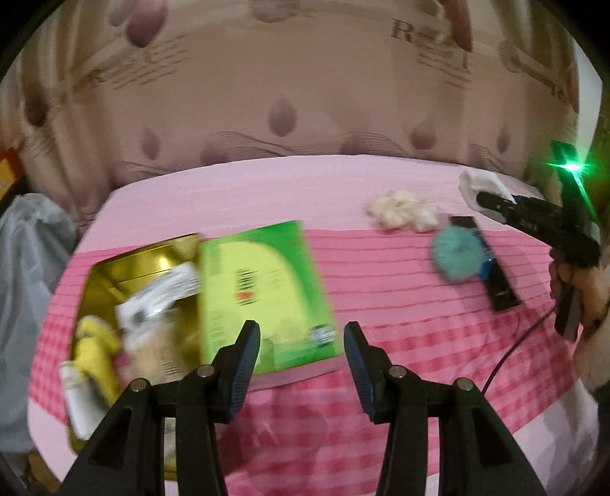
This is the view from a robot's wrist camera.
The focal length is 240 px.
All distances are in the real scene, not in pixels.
* **distance from the spot at (339, 383) to the spot at (257, 79):** 447 millimetres.
* **farther from viewpoint the spot at (339, 383) vs the spot at (342, 313):** The spot at (342, 313).
* **the spot at (378, 318) depth from viewpoint:** 216 millimetres.
* **the spot at (257, 79) camera distance:** 303 millimetres.
